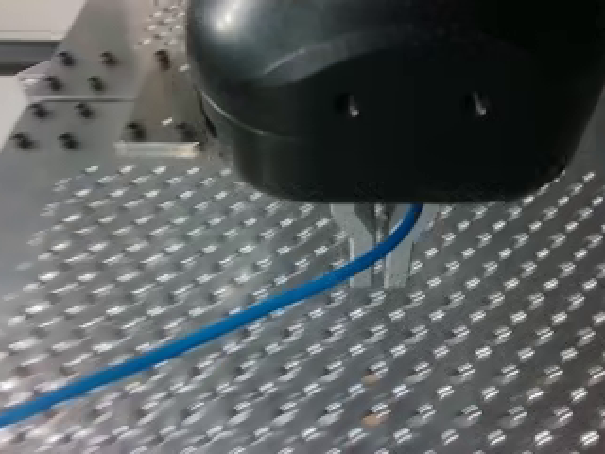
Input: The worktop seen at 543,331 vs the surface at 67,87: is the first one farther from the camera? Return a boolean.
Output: false
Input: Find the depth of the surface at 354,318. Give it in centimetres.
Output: Estimated at 28.0 cm.
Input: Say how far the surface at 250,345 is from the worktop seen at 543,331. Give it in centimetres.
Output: That's roughly 14.1 cm.
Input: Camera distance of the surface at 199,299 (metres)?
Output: The camera is 0.291 m from the surface at 199,299.
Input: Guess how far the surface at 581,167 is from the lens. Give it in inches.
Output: Roughly 13.5 in from the viewpoint.
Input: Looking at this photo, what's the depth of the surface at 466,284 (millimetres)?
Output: The surface at 466,284 sits about 290 mm away.
